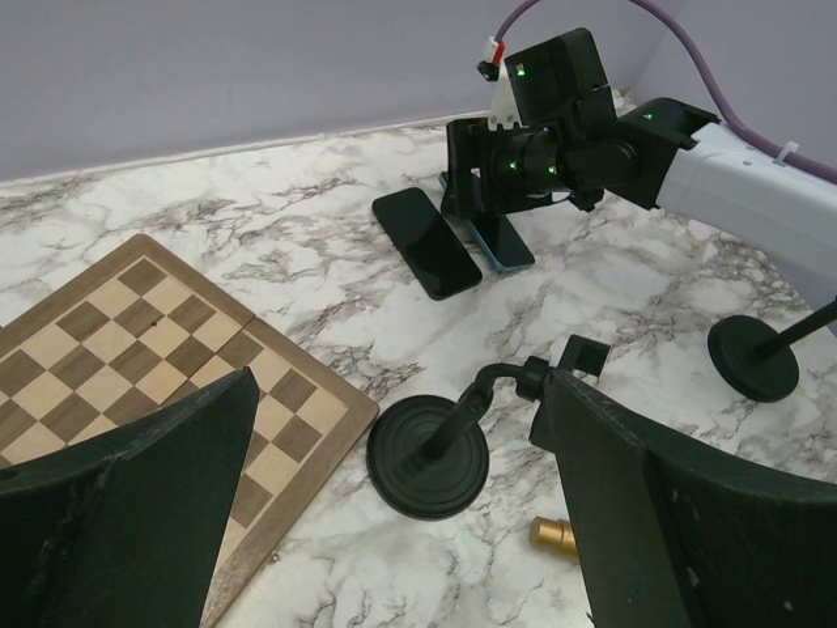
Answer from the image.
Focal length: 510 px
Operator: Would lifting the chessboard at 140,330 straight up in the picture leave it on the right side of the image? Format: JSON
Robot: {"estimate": "no"}
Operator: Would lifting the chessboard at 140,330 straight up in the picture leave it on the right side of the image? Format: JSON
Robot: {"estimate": "no"}
